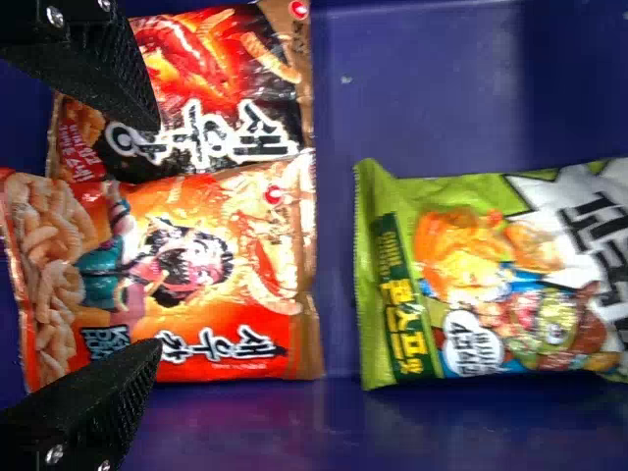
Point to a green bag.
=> (481,285)
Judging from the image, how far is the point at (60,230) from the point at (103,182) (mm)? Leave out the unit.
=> 47
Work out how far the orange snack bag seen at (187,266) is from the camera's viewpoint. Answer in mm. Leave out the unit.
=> 261
